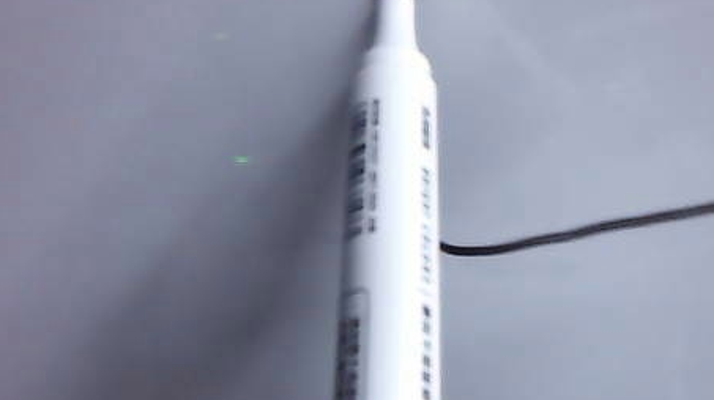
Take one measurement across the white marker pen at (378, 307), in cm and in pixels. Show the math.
Real size ≈ 1.4 cm
Endpoints: (340, 306), (438, 311)
Size in the image = √((438 - 340)² + (311 - 306)²) = 98 px
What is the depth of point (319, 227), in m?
0.16
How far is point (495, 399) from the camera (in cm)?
17.8
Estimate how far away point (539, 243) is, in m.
0.16
